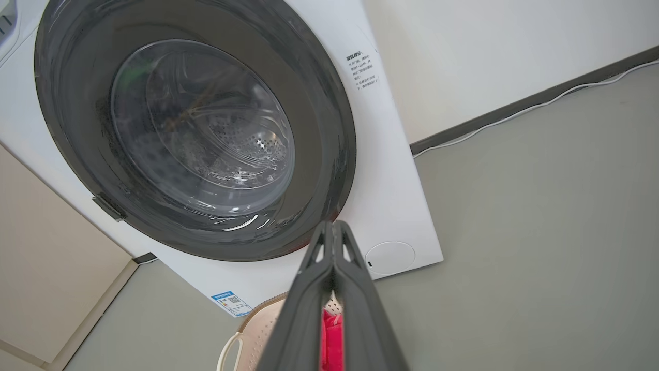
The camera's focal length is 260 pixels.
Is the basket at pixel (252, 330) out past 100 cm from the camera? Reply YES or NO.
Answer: NO.
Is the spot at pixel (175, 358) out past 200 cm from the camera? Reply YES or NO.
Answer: NO.
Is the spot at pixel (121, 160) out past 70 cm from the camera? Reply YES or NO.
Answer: NO.
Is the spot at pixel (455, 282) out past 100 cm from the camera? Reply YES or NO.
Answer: NO.
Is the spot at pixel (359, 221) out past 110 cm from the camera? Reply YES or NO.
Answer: NO.
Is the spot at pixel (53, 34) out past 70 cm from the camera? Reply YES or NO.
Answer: NO.
